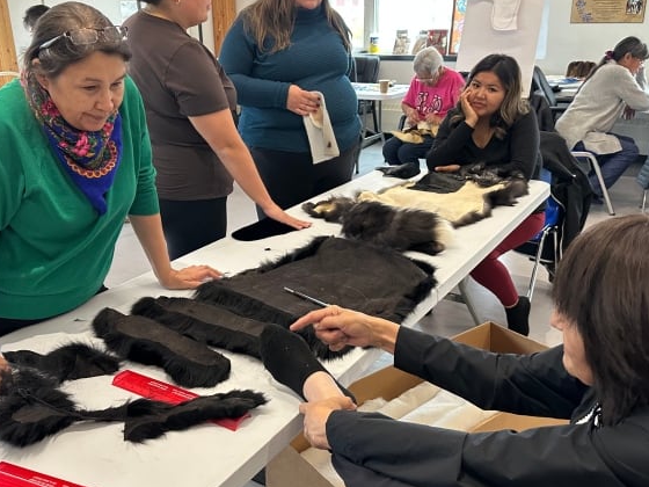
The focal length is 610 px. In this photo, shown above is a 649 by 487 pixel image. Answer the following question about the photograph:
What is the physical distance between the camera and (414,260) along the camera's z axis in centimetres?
145

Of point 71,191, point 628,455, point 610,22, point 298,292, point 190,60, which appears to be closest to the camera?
point 628,455

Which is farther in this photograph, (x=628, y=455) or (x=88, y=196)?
(x=88, y=196)

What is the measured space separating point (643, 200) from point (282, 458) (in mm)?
3735

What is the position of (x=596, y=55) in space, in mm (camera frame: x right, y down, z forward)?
(2476, -1718, 5685)

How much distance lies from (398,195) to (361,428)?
1.18 meters

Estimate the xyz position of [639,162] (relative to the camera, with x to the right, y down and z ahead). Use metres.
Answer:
(2.82, -0.72, 5.60)

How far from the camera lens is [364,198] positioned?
6.15 ft

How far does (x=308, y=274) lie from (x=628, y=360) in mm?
758

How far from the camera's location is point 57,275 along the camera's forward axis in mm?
1110

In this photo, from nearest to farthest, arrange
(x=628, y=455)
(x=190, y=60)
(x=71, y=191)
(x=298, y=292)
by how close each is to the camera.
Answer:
(x=628, y=455), (x=71, y=191), (x=298, y=292), (x=190, y=60)

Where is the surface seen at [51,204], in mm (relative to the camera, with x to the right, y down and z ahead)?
(-454, -65, 1008)

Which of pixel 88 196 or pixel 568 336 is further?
pixel 88 196

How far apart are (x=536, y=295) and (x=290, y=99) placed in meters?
1.73

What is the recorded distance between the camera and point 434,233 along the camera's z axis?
1.58 metres

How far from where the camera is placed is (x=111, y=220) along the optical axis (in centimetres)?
116

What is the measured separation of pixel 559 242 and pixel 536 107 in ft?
3.77

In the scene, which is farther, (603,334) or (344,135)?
(344,135)

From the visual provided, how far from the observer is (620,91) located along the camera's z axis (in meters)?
4.11

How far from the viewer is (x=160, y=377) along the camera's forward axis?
985mm

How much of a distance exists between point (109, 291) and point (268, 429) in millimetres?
580

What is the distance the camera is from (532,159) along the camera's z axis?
2320 millimetres

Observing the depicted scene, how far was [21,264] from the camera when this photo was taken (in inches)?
41.7
